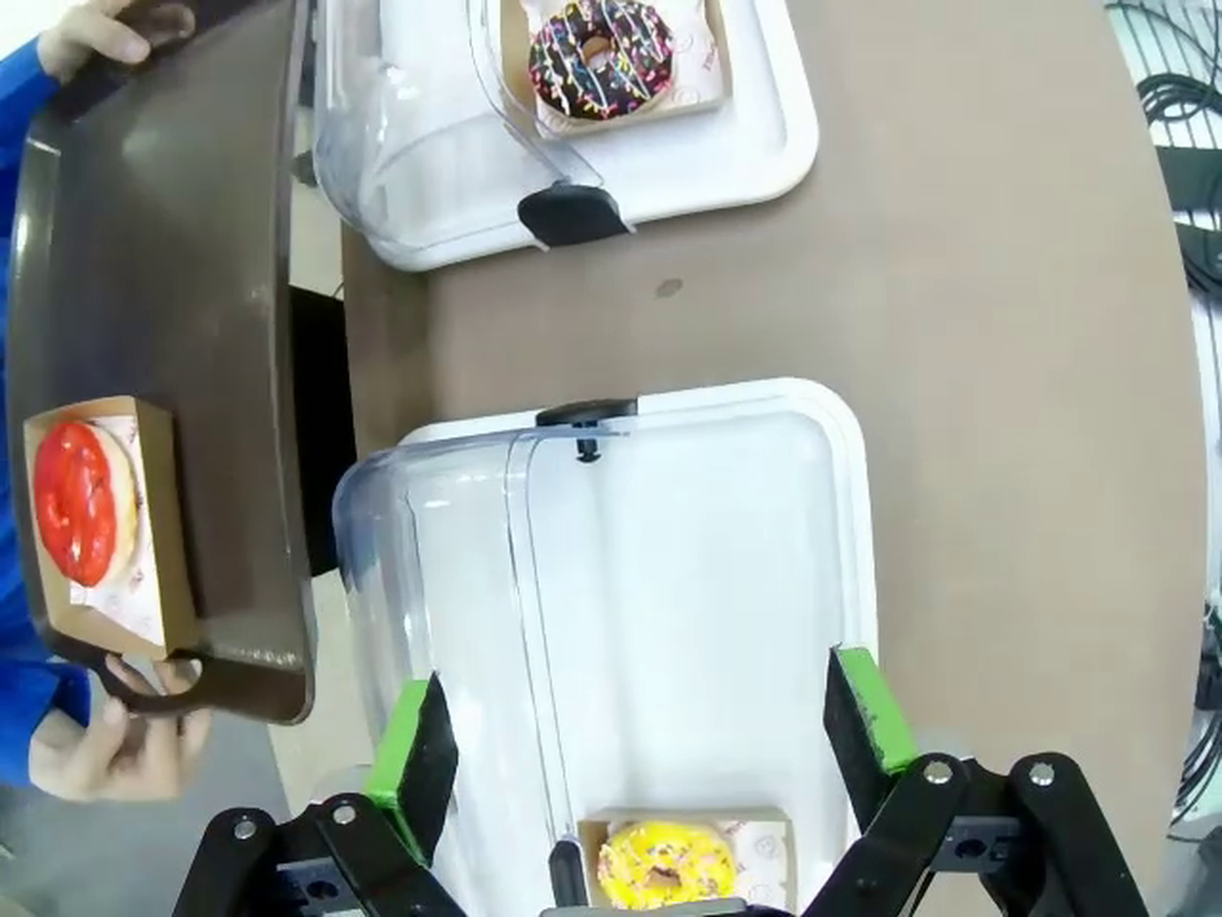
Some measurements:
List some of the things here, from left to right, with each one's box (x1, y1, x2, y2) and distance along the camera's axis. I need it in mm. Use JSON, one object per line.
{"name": "cardboard box", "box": [23, 397, 199, 659], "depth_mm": 292}
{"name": "red frosted donut", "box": [32, 422, 137, 586], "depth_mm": 281}
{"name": "clear plastic cover", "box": [315, 0, 601, 267], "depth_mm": 446}
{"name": "clear plastic cover", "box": [336, 382, 876, 917], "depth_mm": 429}
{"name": "white plastic tray", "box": [370, 0, 819, 271], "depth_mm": 439}
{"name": "cardboard box", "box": [500, 0, 733, 139], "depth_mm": 400}
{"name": "chocolate sprinkle donut", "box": [529, 0, 674, 122], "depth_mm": 377}
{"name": "cardboard box", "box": [579, 808, 798, 913], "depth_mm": 413}
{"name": "yellow frosted donut", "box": [598, 821, 737, 911], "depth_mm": 408}

